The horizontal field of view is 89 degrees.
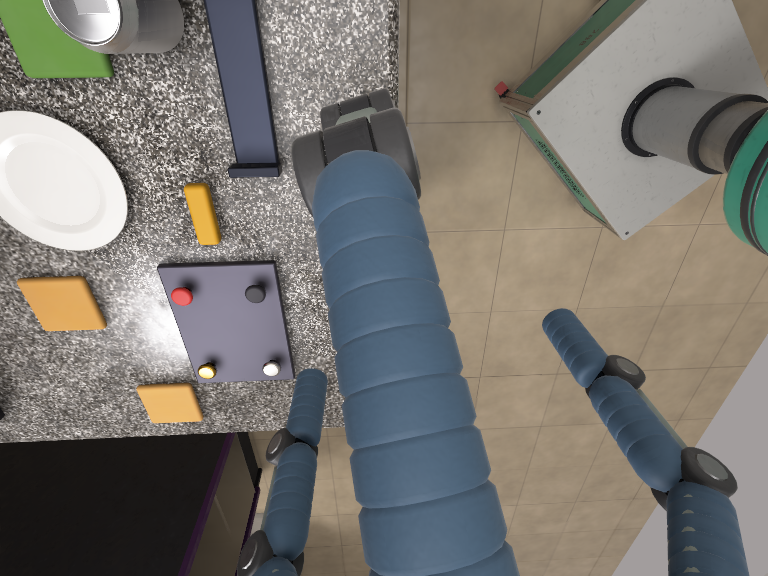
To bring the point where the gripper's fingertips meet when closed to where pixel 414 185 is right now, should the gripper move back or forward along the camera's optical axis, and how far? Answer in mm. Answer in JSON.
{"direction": "back", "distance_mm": 116}

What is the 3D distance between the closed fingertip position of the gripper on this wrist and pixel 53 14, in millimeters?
358

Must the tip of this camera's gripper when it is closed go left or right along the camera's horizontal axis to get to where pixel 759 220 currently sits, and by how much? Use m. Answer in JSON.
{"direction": "right", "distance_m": 0.599}

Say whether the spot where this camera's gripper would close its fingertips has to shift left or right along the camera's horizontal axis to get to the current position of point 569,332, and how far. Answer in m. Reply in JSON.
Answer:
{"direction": "right", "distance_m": 0.067}

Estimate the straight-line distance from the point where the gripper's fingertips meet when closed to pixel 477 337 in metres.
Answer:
1.723

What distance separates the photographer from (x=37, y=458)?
166.2 centimetres

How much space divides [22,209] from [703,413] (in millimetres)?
2949

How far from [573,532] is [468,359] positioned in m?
1.971

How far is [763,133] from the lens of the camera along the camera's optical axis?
0.614m

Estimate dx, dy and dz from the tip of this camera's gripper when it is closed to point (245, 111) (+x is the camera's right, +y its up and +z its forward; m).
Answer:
(-0.167, 0.197, 0.256)

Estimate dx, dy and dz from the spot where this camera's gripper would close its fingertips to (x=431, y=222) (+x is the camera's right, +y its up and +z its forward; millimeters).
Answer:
(171, 256, 1338)

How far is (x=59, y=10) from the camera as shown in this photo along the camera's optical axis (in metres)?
0.295

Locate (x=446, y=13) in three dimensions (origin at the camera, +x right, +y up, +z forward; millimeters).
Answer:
(187, 821, 1165)

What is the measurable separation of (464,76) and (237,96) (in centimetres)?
104.4

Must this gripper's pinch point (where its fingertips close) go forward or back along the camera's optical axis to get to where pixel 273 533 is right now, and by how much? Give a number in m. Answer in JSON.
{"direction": "back", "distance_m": 0.044}

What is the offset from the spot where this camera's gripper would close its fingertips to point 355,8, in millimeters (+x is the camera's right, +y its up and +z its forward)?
(-43, 288, 224)

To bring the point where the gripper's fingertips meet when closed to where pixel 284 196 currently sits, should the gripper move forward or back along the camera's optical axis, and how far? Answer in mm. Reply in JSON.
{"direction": "forward", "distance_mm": 323}

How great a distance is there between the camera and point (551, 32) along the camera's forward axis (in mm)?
1203

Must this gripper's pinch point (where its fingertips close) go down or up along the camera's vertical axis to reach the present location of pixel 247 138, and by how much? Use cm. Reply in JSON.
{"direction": "up", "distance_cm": 17.3}

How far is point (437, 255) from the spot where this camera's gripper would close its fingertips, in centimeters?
143.7
